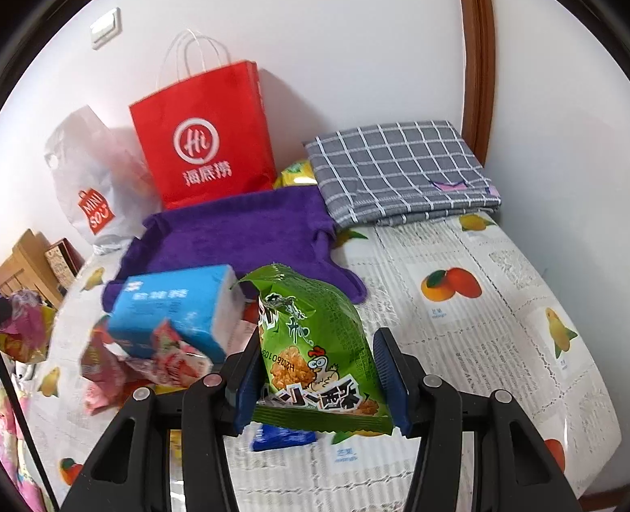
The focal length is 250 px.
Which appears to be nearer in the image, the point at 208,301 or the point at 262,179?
the point at 208,301

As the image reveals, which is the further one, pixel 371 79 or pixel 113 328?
pixel 371 79

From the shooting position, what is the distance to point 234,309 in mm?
247

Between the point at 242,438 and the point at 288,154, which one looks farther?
the point at 288,154

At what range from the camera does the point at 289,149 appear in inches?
19.40

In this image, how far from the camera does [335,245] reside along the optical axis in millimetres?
337

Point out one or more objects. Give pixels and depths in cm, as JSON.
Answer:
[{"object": "red paper bag", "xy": [208, 136], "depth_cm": 35.4}, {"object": "small blue packet", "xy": [283, 437], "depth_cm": 15.0}, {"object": "purple towel", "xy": [244, 237], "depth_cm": 37.7}, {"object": "fruit-print cloth", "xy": [499, 318], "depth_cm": 21.5}, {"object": "green snack bag", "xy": [317, 342], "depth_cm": 7.5}, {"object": "folded grey checked cloth", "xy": [398, 172], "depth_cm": 41.2}]

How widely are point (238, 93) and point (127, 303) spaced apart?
1.098 ft

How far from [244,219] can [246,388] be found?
373 millimetres

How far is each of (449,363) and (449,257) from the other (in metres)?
0.154

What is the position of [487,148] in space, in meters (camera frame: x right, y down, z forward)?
(0.408, -0.264, 0.449)

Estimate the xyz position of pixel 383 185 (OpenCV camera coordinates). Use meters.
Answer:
(0.112, -0.117, 0.390)

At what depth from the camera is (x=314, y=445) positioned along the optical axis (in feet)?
0.508

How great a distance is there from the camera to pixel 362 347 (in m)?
0.088

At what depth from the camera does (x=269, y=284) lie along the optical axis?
78mm

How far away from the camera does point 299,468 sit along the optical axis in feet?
0.460

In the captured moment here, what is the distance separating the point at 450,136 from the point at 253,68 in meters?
0.415

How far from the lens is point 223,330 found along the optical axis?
215 millimetres
